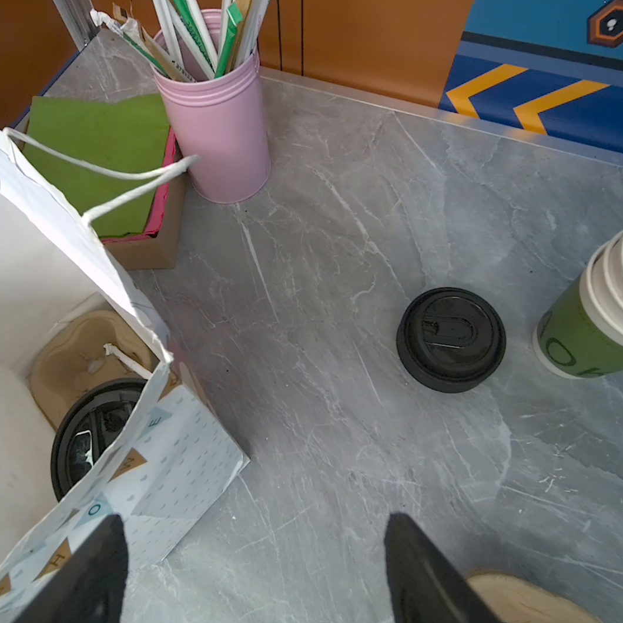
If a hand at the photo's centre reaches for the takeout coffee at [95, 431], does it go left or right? left
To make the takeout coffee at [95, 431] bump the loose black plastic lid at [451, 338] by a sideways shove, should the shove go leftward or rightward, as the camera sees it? rightward
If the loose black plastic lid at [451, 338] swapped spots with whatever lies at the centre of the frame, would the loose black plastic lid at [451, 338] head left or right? left
